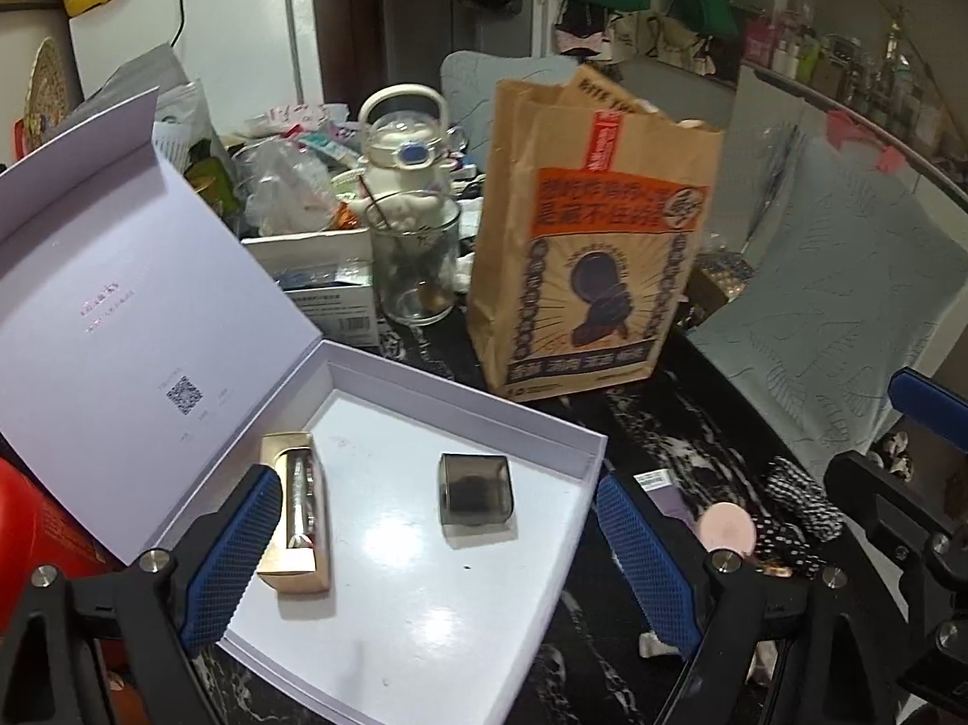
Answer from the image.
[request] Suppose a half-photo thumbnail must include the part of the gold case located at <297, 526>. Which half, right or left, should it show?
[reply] left
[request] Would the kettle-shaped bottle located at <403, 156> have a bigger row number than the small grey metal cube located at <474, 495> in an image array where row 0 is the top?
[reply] no
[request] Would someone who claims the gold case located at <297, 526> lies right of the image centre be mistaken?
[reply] yes
